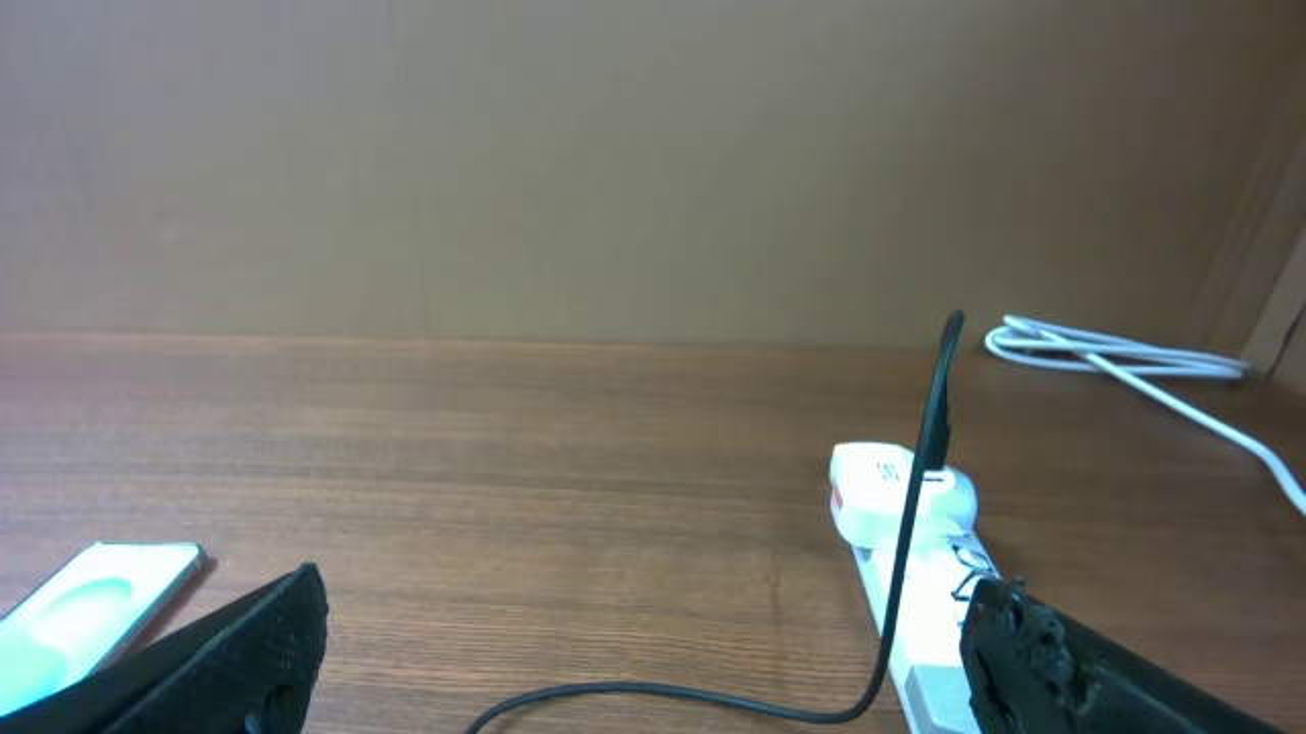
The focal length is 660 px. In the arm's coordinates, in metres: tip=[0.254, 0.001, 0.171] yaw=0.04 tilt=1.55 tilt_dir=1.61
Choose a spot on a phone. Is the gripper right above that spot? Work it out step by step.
Phone: at (70, 628)
Where the gripper would land: below the picture
Offset right in the picture ≈ -0.270 m
Offset up in the picture ≈ 0.153 m
Picture right, in the arm's axes = (cos(yaw), sin(yaw)) = (cos(0.04), sin(0.04)) = (0.999, 0.040)
Picture up, in the arm's axes = (-sin(yaw), cos(yaw)) = (-0.040, 0.999)
Move = offset right · picture right + offset up · picture up = -0.270 · (0.999, 0.040) + 0.153 · (-0.040, 0.999) = (-0.276, 0.142) m
Target = tip + move = (0.254, 0.001) + (-0.276, 0.142) = (-0.022, 0.143) m
Length of the move = √((-0.276)² + 0.142²) = 0.310 m
Lined up (within 0.02 m)? 0.310 ≥ 0.02, so no
